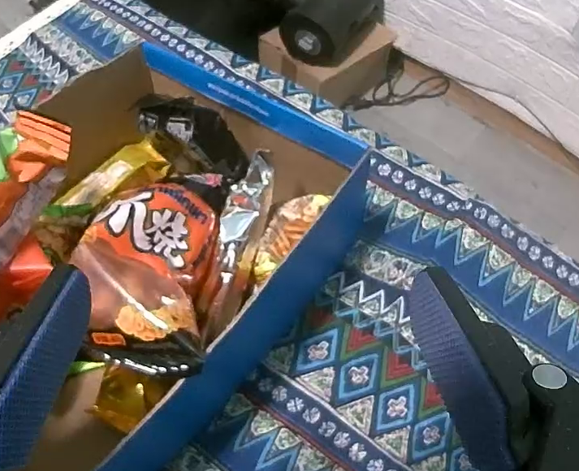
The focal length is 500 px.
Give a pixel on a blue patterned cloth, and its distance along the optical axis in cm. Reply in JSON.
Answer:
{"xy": [377, 416], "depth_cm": 32.3}

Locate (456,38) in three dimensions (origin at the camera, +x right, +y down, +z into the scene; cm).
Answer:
(33.5, -37.3, 89.1)

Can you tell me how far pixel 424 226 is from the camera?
1.316ft

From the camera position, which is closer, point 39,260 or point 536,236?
point 39,260

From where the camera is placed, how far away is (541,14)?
72.6 centimetres

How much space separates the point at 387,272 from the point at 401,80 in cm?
74.4

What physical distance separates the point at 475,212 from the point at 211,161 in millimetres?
213

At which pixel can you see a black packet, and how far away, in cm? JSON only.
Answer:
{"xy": [190, 127], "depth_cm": 34.8}

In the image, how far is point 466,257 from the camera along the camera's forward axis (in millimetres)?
377

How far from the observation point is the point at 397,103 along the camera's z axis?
98.7 centimetres

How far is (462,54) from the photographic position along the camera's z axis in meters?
0.908

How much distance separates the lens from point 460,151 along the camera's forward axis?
36.51 inches

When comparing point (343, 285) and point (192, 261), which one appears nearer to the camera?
point (192, 261)

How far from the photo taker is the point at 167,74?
0.394 m

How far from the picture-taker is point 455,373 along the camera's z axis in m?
0.093

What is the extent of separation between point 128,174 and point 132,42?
200 mm

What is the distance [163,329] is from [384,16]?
932mm

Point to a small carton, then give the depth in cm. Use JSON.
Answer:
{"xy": [334, 75], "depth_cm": 87.9}

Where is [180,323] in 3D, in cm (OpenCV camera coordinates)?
(-5.1, 4.3, 23.3)

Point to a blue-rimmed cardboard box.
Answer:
(313, 261)

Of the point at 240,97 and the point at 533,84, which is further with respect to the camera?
the point at 533,84
